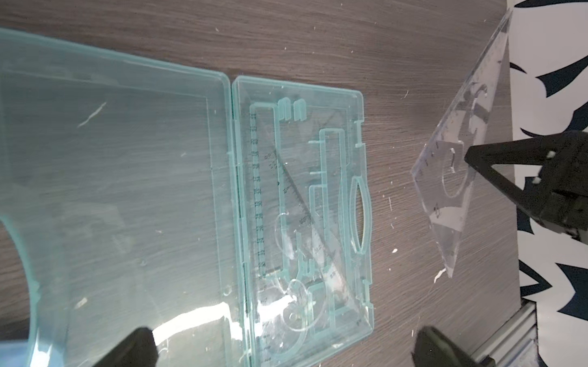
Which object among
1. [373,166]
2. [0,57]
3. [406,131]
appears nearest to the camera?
[0,57]

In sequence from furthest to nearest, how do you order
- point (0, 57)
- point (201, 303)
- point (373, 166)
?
1. point (373, 166)
2. point (201, 303)
3. point (0, 57)

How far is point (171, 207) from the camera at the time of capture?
201 mm

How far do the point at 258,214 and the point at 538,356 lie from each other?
751 millimetres

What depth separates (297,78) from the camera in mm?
271

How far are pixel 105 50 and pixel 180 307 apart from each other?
180 mm

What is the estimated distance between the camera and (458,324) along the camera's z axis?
445 millimetres

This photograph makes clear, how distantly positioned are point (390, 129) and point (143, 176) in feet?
0.94

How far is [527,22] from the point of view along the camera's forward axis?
0.54 meters

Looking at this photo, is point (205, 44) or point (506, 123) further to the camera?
point (506, 123)

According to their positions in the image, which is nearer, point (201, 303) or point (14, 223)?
point (14, 223)

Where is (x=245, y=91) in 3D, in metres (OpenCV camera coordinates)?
(-0.044, -0.075, 0.238)

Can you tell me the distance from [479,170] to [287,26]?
21.8cm

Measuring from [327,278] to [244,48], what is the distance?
0.23 m

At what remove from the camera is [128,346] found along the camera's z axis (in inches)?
3.32

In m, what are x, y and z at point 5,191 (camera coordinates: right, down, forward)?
(-0.168, 0.004, 0.147)

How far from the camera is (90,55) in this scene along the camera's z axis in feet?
0.57

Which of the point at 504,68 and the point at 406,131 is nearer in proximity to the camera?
the point at 406,131

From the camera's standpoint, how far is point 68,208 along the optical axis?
164mm

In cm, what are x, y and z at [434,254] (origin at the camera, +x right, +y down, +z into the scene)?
(20.3, 9.8, 40.8)

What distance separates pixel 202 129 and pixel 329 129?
0.14 metres

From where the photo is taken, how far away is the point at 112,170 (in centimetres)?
17.8

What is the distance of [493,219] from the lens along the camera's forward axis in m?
0.52
